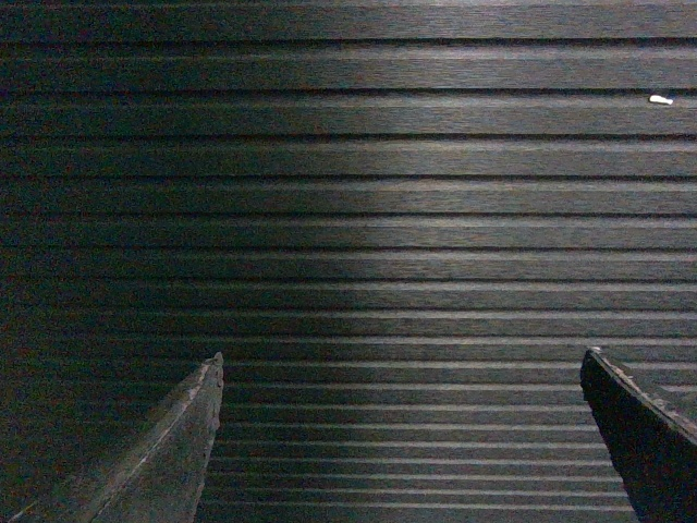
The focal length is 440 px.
The surface at (x=49, y=124) to the surface at (x=183, y=467), how far (inches)? Roughly is fine. -> 10 in.
Is the surface at (x=491, y=505) farther from the camera than the surface at (x=621, y=258), or is it the other way around? -> The surface at (x=491, y=505).
Is it the case that the surface at (x=49, y=124) lies farther from the camera than the surface at (x=183, y=467)? -> Yes.
